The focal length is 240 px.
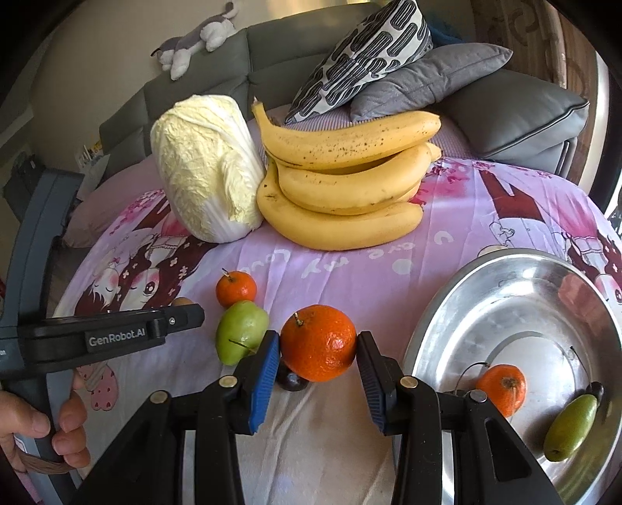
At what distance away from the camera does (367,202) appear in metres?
0.199

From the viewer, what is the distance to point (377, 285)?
0.645ft

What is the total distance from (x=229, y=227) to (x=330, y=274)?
0.387 feet

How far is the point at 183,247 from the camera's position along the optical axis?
11.63 inches

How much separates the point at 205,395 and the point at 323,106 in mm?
563

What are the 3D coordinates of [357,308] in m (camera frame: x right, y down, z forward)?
(0.033, 0.027, 0.188)

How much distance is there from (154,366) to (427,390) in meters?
0.241

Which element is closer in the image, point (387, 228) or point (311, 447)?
point (311, 447)

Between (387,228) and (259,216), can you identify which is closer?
(387,228)

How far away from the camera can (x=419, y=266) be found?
0.197m

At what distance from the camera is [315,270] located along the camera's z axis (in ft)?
0.729

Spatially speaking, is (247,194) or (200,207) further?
(200,207)

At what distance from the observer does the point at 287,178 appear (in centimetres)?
21.1

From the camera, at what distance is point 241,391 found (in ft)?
0.248

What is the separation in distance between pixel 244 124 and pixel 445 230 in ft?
0.742

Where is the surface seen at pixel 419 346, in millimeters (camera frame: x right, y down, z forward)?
(62, 43, 128)

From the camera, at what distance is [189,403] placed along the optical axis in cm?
6.9

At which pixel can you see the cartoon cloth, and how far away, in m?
[447, 241], 0.209 m
